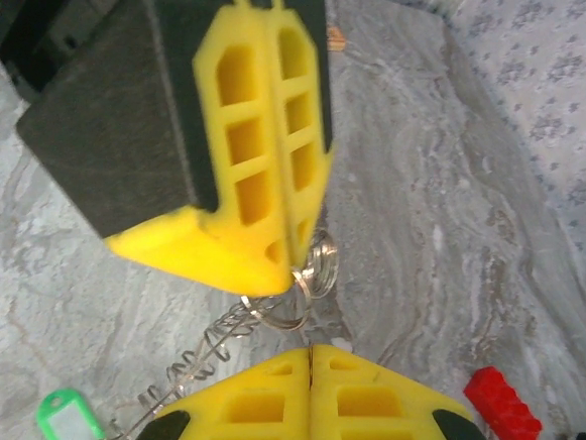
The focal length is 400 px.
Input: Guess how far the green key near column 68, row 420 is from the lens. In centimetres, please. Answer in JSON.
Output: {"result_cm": 22.8}
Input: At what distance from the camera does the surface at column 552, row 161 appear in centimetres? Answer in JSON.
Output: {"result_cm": 58.0}
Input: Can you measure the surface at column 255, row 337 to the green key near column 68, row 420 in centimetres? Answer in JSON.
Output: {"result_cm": 12.3}
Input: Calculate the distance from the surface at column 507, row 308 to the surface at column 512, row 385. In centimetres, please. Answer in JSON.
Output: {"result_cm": 8.1}
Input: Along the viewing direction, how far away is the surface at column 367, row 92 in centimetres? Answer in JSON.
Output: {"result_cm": 50.1}
